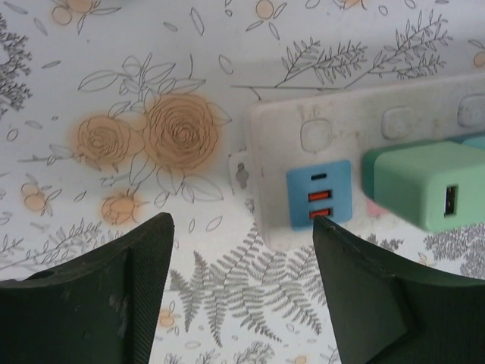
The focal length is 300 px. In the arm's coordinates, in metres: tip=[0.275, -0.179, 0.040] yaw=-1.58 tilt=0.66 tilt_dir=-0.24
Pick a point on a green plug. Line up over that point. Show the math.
Green plug: at (424, 183)
Spot straight below the gripper: (233, 202)
Offset right in the image ~ 0.062 m
Offset up in the image ~ 0.027 m
Image right, in the arm's axes = (cos(yaw), sin(yaw)) = (cos(-1.58), sin(-1.58)) = (-0.009, -1.000)
Image up, in the arm's axes = (-sin(yaw), cos(yaw)) = (1.000, -0.009)
Move = offset right * image right + offset up * image up = 0.062 * (-0.009, -1.000) + 0.027 * (1.000, -0.009) = (0.026, -0.062) m
New position = tip + move = (0.275, -0.179) + (0.026, -0.062) = (0.301, -0.241) m
Length of the move = sqrt(0.026**2 + (-0.062)**2) = 0.067 m
Already lined up (within 0.02 m)? 0.067 >= 0.02, so no
